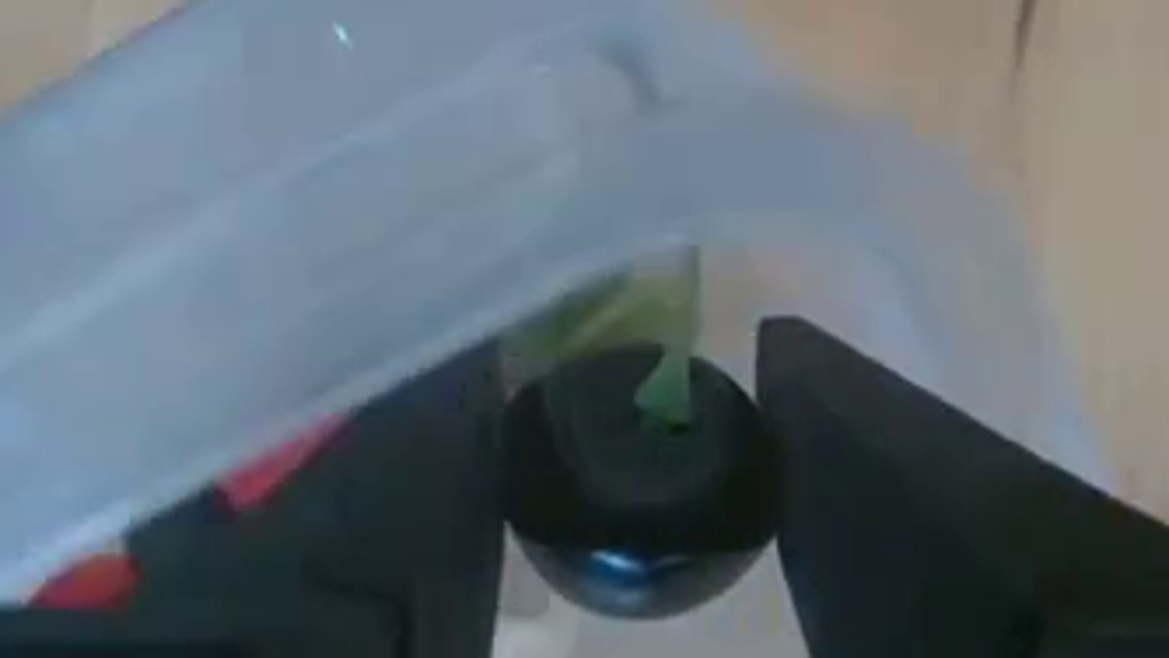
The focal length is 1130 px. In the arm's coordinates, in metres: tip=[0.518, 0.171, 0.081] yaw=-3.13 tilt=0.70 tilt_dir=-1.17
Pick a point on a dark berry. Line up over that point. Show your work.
Dark berry: pixel (635, 474)
Going straight down, the gripper lands at: (625, 388)
Offset right in the image ~ 0.004 m
Offset up in the image ~ -0.009 m
Image right, in the arm's axes = (cos(yaw), sin(yaw)) = (cos(-3.13), sin(-3.13)) = (-1.000, -0.012)
Image up, in the arm's axes = (-sin(yaw), cos(yaw)) = (0.012, -1.000)
Move = offset right * image right + offset up * image up = 0.004 * (-1.000, -0.012) + (-0.009) * (0.012, -1.000) = (-0.004, 0.009) m
Target = tip + move = (0.518, 0.171) + (-0.004, 0.009) = (0.514, 0.180) m
Distance to move = sqrt((-0.004)**2 + 0.009**2) = 0.010 m
Lined up before moving (within 0.02 m)? 0.010 < 0.02, so yes
